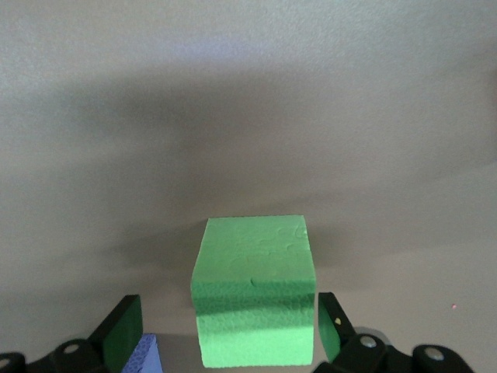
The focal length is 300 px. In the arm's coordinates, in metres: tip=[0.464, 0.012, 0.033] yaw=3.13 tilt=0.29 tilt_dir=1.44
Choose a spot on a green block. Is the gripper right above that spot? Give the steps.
Green block: at (256, 311)
Where the gripper would land: (230, 297)
Error right in the image ≈ 0.014 m
Error up in the image ≈ 0.011 m (measured parallel to the ground, though from here the point appears below the landing spot)
Image right, in the arm's axes = (cos(yaw), sin(yaw)) = (cos(3.13), sin(3.13)) = (-1.000, 0.012)
Image up, in the arm's axes = (-sin(yaw), cos(yaw)) = (-0.012, -1.000)
Move = error right × image right + error up × image up = 0.014 × (-1.000, 0.012) + 0.011 × (-0.012, -1.000) = (-0.014, -0.011) m
Goal = tip + move = (0.464, 0.012) + (-0.014, -0.011) = (0.450, 0.001) m
Distance to move = √((-0.014)² + (-0.011)²) = 0.018 m
Lined up (within 0.02 m)? 0.018 < 0.02, so yes
